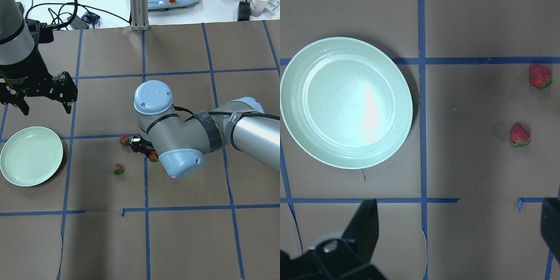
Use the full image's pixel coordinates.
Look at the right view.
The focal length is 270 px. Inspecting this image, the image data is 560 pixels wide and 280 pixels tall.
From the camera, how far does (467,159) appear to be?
0.449 meters

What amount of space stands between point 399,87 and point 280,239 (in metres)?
0.369

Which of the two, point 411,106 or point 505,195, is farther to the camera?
point 505,195

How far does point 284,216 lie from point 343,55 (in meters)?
0.310

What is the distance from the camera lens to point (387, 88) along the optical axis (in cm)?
41.7

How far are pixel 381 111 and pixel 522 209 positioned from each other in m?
0.295

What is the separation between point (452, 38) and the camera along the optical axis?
0.392 m

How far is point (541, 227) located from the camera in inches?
5.57

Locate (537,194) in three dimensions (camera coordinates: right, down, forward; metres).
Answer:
(0.203, 0.095, 0.461)

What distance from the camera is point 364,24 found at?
1.299 ft

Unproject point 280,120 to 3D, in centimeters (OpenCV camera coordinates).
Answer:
(-22.2, -3.0, 45.1)

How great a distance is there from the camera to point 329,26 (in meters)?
0.400

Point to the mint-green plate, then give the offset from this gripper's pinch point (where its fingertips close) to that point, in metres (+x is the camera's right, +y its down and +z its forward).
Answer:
(345, 102), offset (-0.137, -0.095, 0.272)

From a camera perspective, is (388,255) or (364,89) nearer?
(364,89)

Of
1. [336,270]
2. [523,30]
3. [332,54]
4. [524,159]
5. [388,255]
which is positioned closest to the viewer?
[336,270]

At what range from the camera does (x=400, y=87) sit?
0.406 m

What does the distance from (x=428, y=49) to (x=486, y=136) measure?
0.162 meters

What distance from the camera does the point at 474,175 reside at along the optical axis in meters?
0.457
